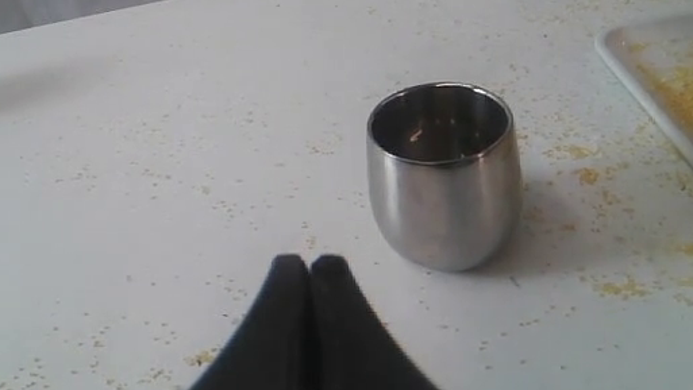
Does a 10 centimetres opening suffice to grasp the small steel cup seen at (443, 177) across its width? yes
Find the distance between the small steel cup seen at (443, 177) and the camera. about 28 centimetres
